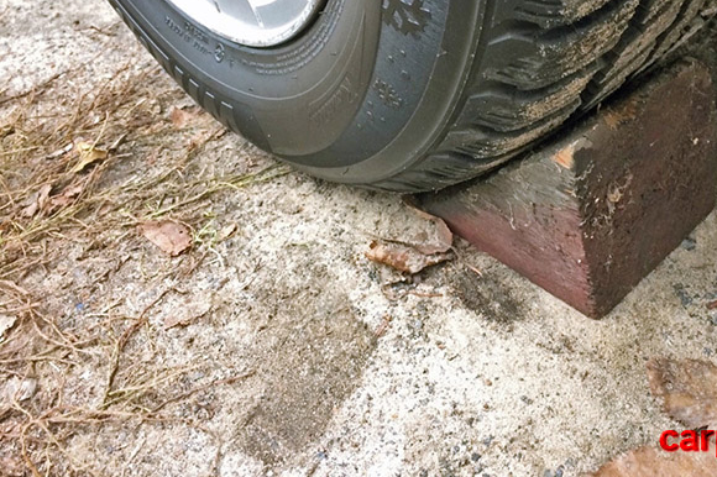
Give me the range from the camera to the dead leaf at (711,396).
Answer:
~75.9 centimeters.
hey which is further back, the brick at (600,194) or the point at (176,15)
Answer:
The point at (176,15).
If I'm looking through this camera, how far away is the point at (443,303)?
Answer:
~82.8 centimeters.
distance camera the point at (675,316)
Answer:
~80.2 centimeters.
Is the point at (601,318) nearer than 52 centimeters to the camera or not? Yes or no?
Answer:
No.
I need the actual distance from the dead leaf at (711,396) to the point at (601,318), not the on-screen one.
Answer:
~8.3 centimeters.
